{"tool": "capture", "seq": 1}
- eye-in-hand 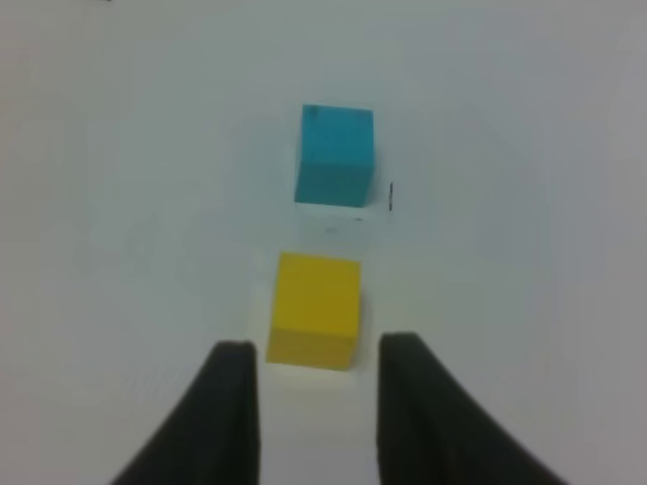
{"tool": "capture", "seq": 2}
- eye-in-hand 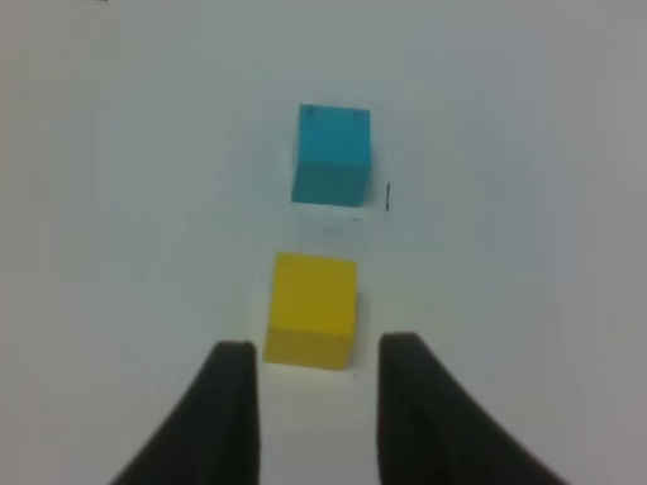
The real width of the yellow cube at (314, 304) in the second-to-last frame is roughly 4.0 centimetres.
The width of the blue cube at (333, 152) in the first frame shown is 4.1 centimetres.
